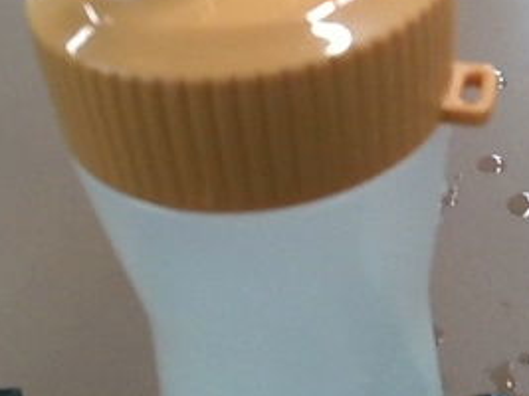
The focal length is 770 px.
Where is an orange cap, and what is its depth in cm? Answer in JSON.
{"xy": [246, 30], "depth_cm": 7.3}
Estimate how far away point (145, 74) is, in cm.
7.4
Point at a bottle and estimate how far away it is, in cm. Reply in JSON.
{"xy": [258, 84], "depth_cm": 7.3}
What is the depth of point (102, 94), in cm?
7.7
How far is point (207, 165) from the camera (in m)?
0.078
